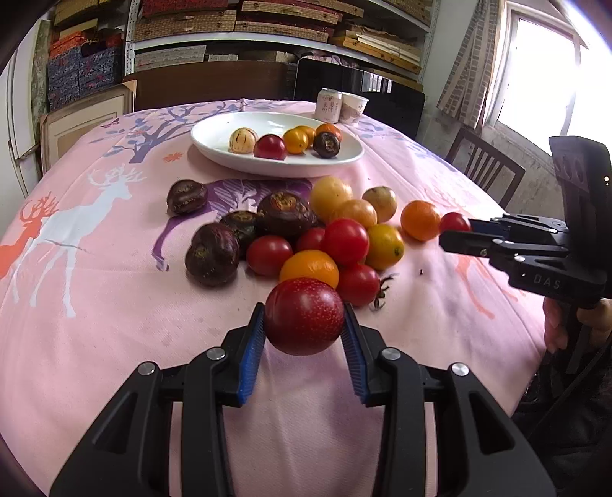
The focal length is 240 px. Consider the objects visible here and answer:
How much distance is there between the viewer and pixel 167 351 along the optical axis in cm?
11.2

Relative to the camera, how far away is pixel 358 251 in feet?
0.483

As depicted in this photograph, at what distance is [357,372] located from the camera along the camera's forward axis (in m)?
0.077

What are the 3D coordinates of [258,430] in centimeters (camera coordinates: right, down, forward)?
(-2.1, 8.6, 8.8)

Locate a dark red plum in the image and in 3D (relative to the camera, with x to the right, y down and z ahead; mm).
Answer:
(304, 315), at (1, 26, 95)

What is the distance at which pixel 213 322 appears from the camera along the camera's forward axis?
0.134 m

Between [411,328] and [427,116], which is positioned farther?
[427,116]

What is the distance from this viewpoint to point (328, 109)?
0.511m

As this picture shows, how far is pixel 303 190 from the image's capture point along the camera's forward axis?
0.874 ft

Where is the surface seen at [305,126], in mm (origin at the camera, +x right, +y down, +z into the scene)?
(4, -194, 329)

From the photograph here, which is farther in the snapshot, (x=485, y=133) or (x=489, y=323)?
(x=485, y=133)

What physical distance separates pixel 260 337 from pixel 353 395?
65 mm

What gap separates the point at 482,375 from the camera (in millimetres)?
116

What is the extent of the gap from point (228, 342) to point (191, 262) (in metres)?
0.077

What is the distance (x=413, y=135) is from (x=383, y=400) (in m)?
1.829

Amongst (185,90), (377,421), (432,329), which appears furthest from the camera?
(185,90)

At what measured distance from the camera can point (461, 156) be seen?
1231 mm

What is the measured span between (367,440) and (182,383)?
9.6 cm
